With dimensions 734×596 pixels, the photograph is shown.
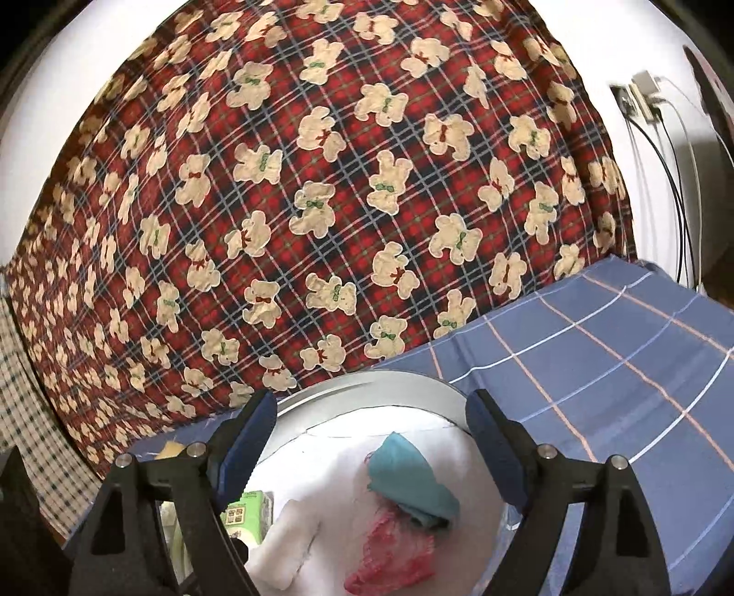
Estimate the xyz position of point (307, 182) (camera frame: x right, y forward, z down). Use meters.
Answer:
(-0.081, 0.327, -0.171)

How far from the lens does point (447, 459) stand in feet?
0.664

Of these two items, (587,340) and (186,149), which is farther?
(186,149)

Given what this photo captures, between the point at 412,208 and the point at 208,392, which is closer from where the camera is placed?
the point at 412,208

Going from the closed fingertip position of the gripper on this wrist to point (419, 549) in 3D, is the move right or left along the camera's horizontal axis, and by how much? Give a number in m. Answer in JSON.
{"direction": "right", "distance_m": 0.025}

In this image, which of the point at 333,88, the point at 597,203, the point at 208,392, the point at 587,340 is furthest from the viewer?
the point at 208,392

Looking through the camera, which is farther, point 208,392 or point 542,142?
point 208,392

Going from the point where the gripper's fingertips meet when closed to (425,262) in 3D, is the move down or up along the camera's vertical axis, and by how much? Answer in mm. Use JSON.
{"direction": "up", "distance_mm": 109}

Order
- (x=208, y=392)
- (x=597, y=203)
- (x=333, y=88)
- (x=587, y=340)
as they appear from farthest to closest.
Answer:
(x=208, y=392), (x=597, y=203), (x=333, y=88), (x=587, y=340)

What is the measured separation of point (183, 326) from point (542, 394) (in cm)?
49.6

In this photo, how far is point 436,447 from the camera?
0.220 m

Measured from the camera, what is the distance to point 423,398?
245 mm

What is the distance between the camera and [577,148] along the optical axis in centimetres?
28.7

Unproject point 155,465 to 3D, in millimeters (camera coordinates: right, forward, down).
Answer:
(-65, 58, 45)

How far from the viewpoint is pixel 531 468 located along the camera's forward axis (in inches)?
2.46

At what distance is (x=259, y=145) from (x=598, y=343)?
474 mm

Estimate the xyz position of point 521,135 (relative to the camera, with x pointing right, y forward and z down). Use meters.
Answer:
(0.218, 0.302, -0.261)

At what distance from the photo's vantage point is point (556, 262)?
0.364 metres

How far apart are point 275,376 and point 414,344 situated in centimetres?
22.9

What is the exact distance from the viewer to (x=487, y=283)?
1.248 ft

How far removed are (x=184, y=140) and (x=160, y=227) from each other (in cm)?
13.7

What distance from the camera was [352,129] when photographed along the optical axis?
30.9cm

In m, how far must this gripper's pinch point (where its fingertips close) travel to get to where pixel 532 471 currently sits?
0.082

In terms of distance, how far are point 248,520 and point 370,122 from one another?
461mm

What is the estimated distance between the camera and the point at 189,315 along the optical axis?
0.380m

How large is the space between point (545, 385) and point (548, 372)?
0.80 inches

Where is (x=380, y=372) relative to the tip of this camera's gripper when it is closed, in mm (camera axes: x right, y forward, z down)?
(8, 135, 18)
